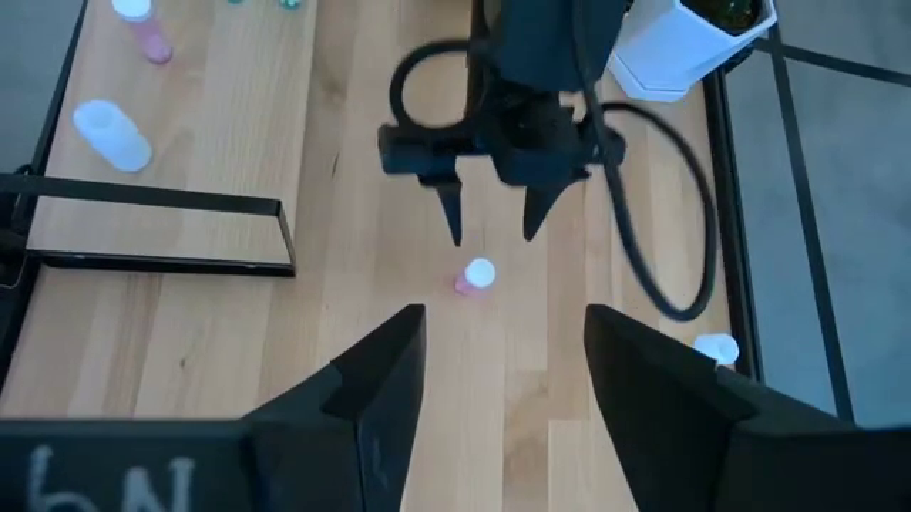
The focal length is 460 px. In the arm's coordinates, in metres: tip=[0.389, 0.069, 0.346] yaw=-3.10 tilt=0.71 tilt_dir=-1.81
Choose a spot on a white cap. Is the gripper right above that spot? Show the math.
White cap: at (478, 272)
Where the gripper would land: (377, 385)
Offset right in the picture ≈ 0.083 m
Offset up in the picture ≈ 0.100 m
Picture right, in the arm's axes = (cos(yaw), sin(yaw)) = (cos(-3.10), sin(-3.10)) = (-0.999, -0.042)
Picture up, in the arm's axes = (-sin(yaw), cos(yaw)) = (0.042, -0.999)
Move = offset right · picture right + offset up · picture up = 0.083 · (-0.999, -0.042) + 0.100 · (0.042, -0.999) = (-0.079, -0.103) m
Goal = tip + move = (0.389, 0.069) + (-0.079, -0.103) = (0.310, -0.034) m
Distance to move = √((-0.079)² + (-0.103)²) = 0.130 m
Lined up (within 0.02 m)? 0.130 ≥ 0.02, so no
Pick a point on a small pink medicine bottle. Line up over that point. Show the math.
Small pink medicine bottle: at (153, 37)
Where the gripper would land: (377, 385)
Offset right in the picture ≈ -0.215 m
Offset up in the picture ≈ 0.279 m
Picture right, in the arm's axes = (cos(yaw), sin(yaw)) = (cos(-3.10), sin(-3.10)) = (-0.999, -0.042)
Picture up, in the arm's axes = (-sin(yaw), cos(yaw)) = (0.042, -0.999)
Move = offset right · picture right + offset up · picture up = -0.215 · (-0.999, -0.042) + 0.279 · (0.042, -0.999) = (0.227, -0.270) m
Goal = tip + move = (0.389, 0.069) + (0.227, -0.270) = (0.616, -0.201) m
Distance to move = √(0.227² + (-0.270)²) = 0.353 m
Already lined up (within 0.02 m)? 0.353 ≥ 0.02, so no
